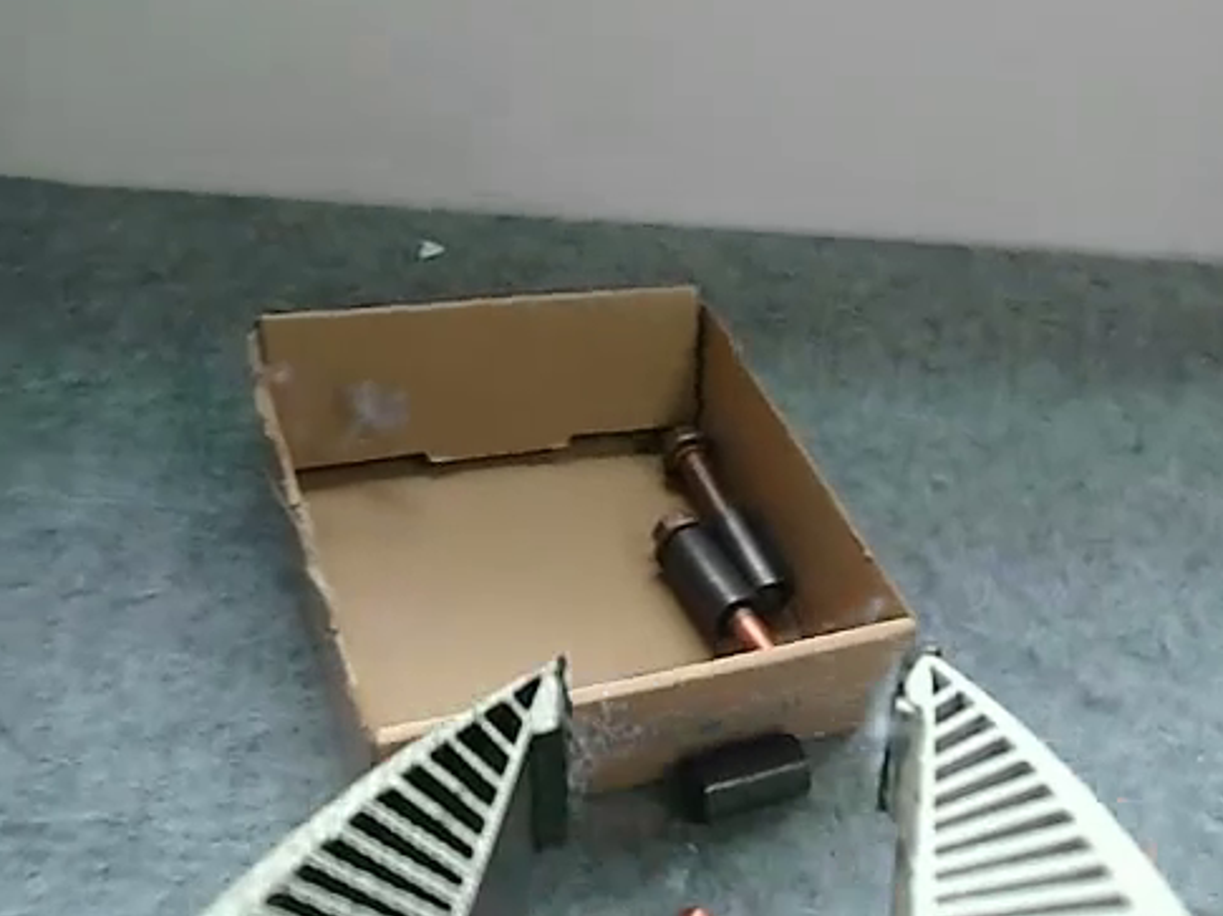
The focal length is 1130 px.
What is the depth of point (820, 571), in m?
0.353
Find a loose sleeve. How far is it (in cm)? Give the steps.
Location: (737, 778)
Edges: (677, 794), (806, 759)
Size in the image = √((806 - 677)² + (794 - 759)²) = 134 px
Real size ≈ 3.7 cm
Depth = focal length × real size / size in the image = 1130 × 3.7 / 134 = 31.2 cm
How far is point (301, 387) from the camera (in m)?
0.347
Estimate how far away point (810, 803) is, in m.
0.325
